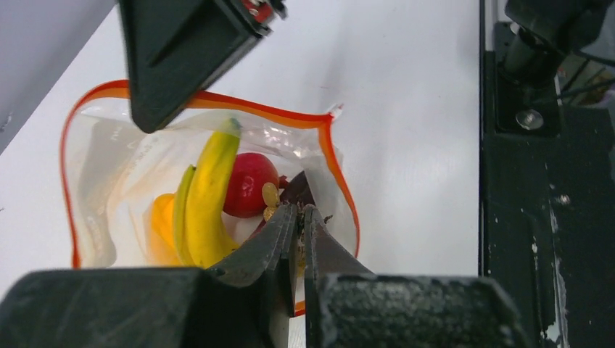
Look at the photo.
Operator: Which is further off, point (265, 278) or point (261, 45)?
Robot: point (261, 45)
Operator: Point (137, 277): less than 3 in from camera? (yes/no)
Robot: yes
Operator: If I'm looking through this camera, how far away is point (411, 220), in inches? Leave out the unit.
Robot: 14.0
Operator: distance camera point (372, 264)
I need it in inches. Leave out the unit.
Robot: 13.4
